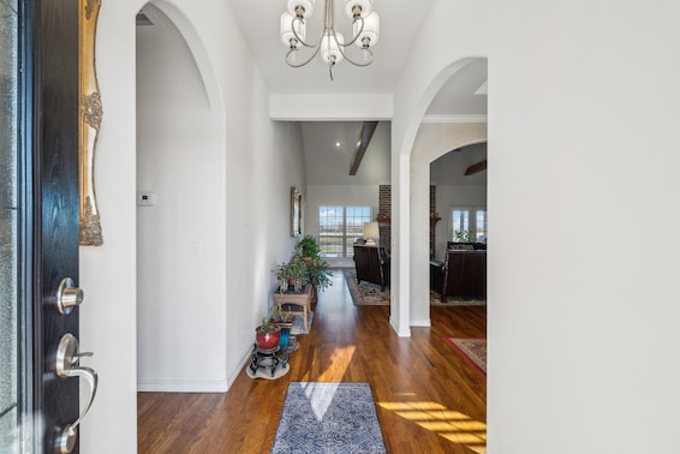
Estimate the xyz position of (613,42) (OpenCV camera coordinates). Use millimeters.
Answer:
(783, -530, 946)

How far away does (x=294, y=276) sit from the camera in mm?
3842

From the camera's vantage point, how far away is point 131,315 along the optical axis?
1.21 meters

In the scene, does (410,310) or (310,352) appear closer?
(310,352)

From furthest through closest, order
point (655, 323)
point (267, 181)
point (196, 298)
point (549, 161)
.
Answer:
point (267, 181), point (196, 298), point (549, 161), point (655, 323)

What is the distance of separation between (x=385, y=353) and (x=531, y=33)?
2.72 meters

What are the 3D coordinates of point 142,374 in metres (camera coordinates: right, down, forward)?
(-1.50, 1.11, 2.32)

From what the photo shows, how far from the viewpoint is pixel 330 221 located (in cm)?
980

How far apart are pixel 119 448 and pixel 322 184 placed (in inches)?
346

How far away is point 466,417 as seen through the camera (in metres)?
2.10

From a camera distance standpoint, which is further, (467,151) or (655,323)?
(467,151)

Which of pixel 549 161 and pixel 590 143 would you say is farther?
pixel 549 161

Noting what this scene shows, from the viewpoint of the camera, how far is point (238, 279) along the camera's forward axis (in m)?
2.67

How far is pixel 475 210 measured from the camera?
988cm

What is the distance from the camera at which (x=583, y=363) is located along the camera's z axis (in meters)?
1.06

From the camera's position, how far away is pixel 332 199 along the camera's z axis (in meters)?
9.73

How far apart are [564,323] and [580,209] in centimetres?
41

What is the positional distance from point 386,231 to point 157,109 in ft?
24.7

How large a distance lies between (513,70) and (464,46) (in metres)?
0.62

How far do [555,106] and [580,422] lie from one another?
1.08 metres

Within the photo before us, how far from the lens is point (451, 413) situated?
2130 millimetres

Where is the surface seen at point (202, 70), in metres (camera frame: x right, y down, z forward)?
(-0.94, -1.06, 2.11)

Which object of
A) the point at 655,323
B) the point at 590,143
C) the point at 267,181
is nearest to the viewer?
the point at 655,323
